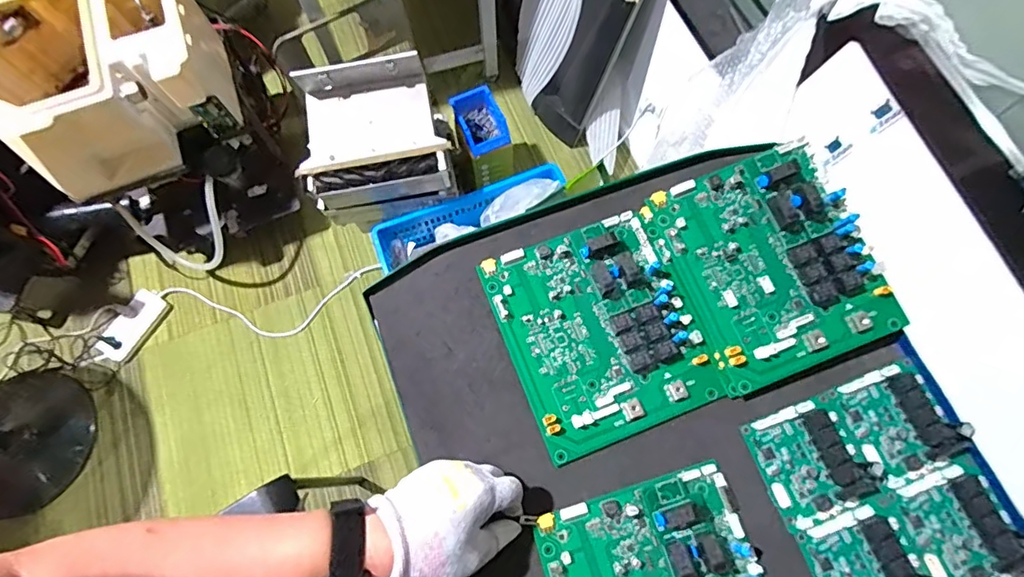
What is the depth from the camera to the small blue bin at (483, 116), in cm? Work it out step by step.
Edges: (468, 90), (494, 150)
Actual size across the line of sight ≈ 16.4 cm
Apparent size = √((494 − 468)² + (150 − 90)²) = 65 px
Focal length ≈ 520 px
Depth = focal length × actual size / apparent size = 520 × 16.4 / 65 = 131.2 cm
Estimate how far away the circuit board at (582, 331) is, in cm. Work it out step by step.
Edges: (563, 234), (642, 432)
Actual size across the line of sight ≈ 20.1 cm
Apparent size = √((642 − 563)² + (432 − 234)²) = 213 px
Depth = focal length × actual size / apparent size = 520 × 20.1 / 213 = 49.1 cm
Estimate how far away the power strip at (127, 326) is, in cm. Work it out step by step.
Edges: (156, 293), (103, 360)
Actual size across the line of sight ≈ 23.1 cm
Apparent size = √((156 − 103)² + (360 − 293)²) = 85 px
Depth = focal length × actual size / apparent size = 520 × 23.1 / 85 = 141.3 cm
